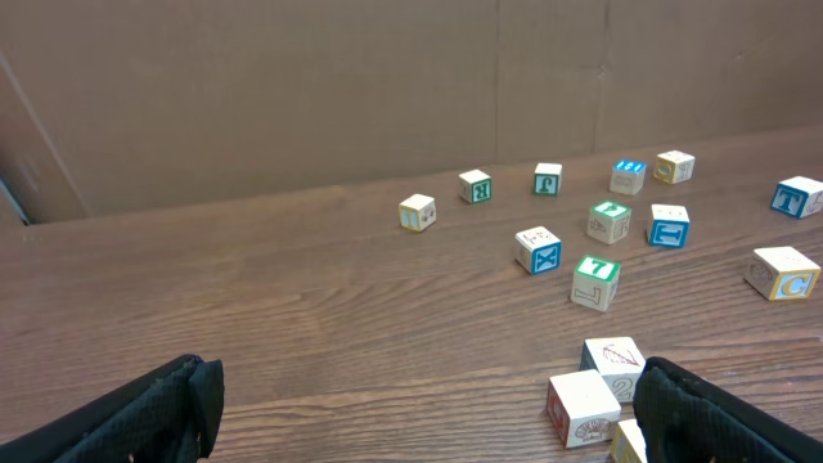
Prompt: If a detector's box for the block located at (781, 272) landed squarely on the yellow-faced cube located at (418, 212), is the box displaced to the left or right of where it belongs?
Response: Left

Prompt: Suppose we store range-from-camera for the block located at (781, 272) and the yellow-faced cube located at (418, 212). Which gets the maximum of the two ranges, the block located at (781, 272) or the yellow-faced cube located at (418, 212)?
Response: The yellow-faced cube

Prompt: Which would a lidar pulse from the camera bounce back from sooner: the block located at (781, 272) or the yellow-faced cube located at (418, 212)?
Response: The block

Prompt: To help a person at the camera spot the block located at (781, 272), should I tell them it's left or right of the yellow-faced cube located at (418, 212)?
Response: Right

